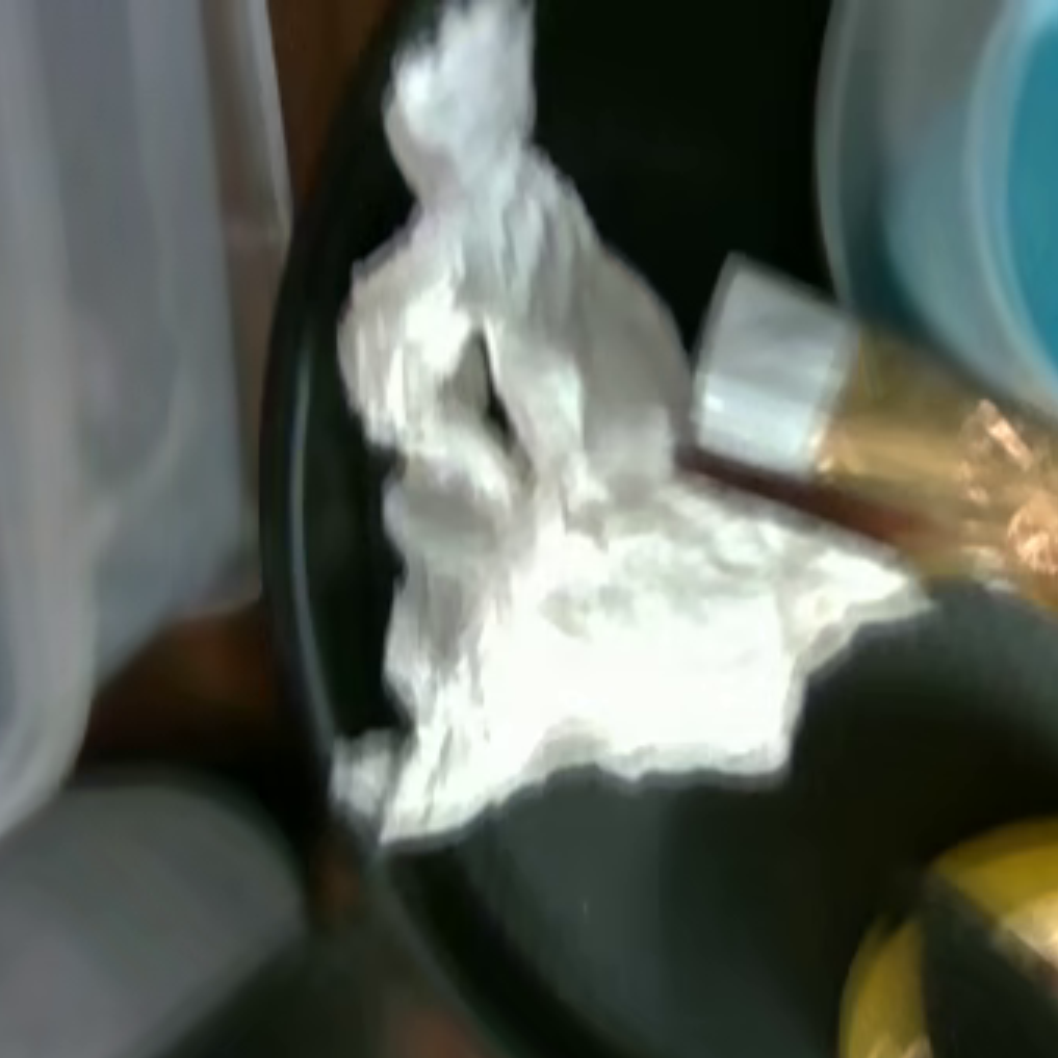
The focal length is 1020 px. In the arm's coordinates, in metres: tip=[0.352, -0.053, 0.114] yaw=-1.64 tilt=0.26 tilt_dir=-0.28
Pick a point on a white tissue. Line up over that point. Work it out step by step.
White tissue: pixel (628, 607)
Where the gripper would land: (629, 637)
Offset right in the image ≈ 0.001 m
Offset up in the image ≈ 0.007 m
Image right, in the arm's axes = (cos(yaw), sin(yaw)) = (cos(-1.64), sin(-1.64)) = (-0.069, -0.998)
Image up, in the arm's axes = (-sin(yaw), cos(yaw)) = (0.998, -0.069)
Move = offset right × image right + offset up × image up = 0.001 × (-0.069, -0.998) + 0.007 × (0.998, -0.069) = (0.007, -0.001) m
Goal = tip + move = (0.352, -0.053) + (0.007, -0.001) = (0.359, -0.054) m
Distance to move = √(0.007² + (-0.001)²) = 0.007 m
Lined up before the move (within 0.02 m)? 0.007 < 0.02, so yes
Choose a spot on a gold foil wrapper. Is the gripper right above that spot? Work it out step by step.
Gold foil wrapper: pixel (1037, 516)
Where the gripper would land: (629, 637)
Offset right in the image ≈ 0.067 m
Offset up in the image ≈ 0.027 m
Image right, in the arm's axes = (cos(yaw), sin(yaw)) = (cos(-1.64), sin(-1.64)) = (-0.069, -0.998)
Image up, in the arm's axes = (-sin(yaw), cos(yaw)) = (0.998, -0.069)
Move = offset right × image right + offset up × image up = 0.067 × (-0.069, -0.998) + 0.027 × (0.998, -0.069) = (0.022, -0.069) m
Goal = tip + move = (0.352, -0.053) + (0.022, -0.069) = (0.374, -0.122) m
Distance to move = √(0.022² + (-0.069)²) = 0.072 m
Lined up (within 0.02 m)? 0.072 ≥ 0.02, so no
